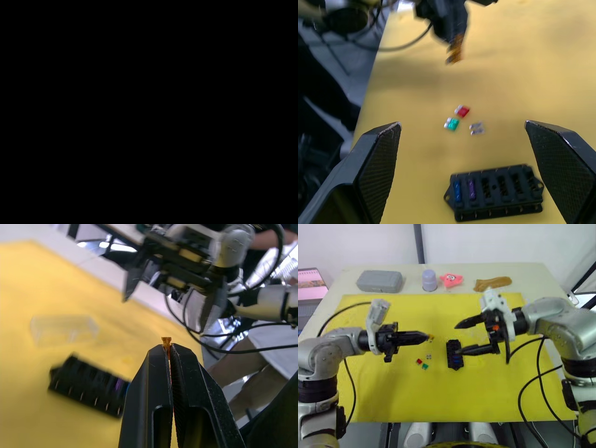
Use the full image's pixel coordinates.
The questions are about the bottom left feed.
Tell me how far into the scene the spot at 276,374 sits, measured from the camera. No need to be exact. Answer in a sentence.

The camera sees the spot at 276,374 at a depth of 85 cm.

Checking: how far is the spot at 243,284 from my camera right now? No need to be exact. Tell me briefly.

The depth of the spot at 243,284 is 35 cm.

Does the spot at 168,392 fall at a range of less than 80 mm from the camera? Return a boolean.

True

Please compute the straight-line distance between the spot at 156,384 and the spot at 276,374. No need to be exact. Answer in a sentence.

The distance from the spot at 156,384 to the spot at 276,374 is 100 cm.

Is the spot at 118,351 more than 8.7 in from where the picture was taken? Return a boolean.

True

